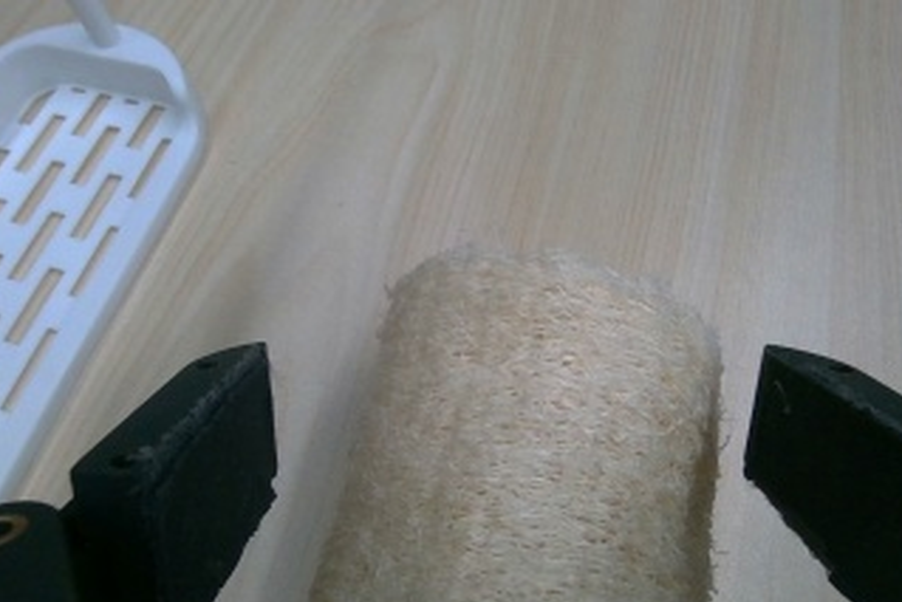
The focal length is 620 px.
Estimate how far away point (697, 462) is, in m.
0.09
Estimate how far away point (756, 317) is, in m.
0.16
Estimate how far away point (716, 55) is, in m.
0.20
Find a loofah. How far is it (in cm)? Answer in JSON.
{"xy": [518, 566], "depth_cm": 7.9}
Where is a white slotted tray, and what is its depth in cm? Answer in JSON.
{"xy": [15, 210], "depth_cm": 16.8}
